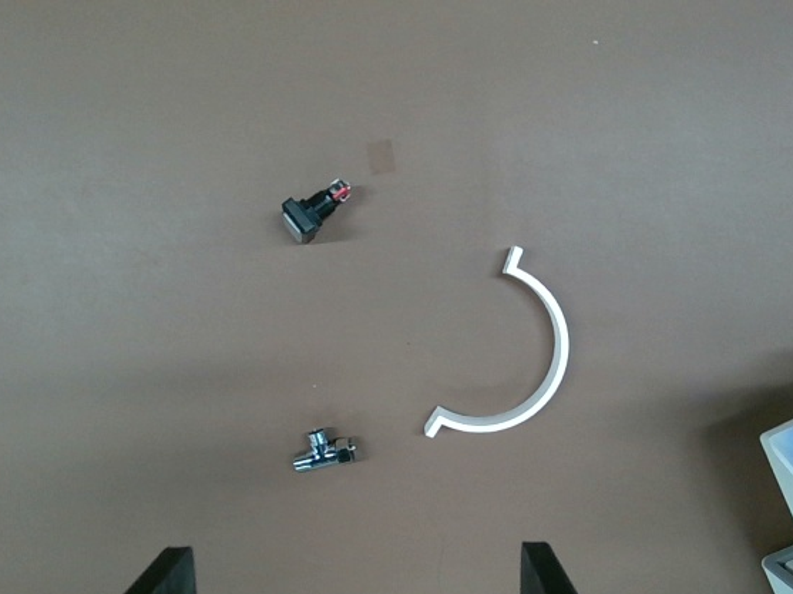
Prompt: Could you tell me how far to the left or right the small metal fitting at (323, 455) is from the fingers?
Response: left: 2.4 inches

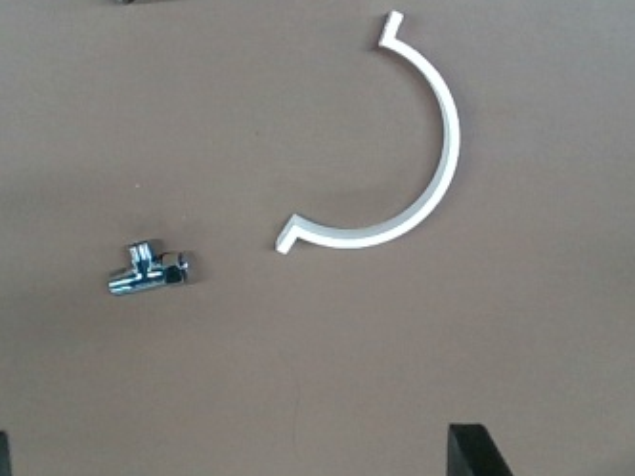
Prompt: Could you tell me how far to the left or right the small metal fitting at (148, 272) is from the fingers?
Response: left: 3.5 inches

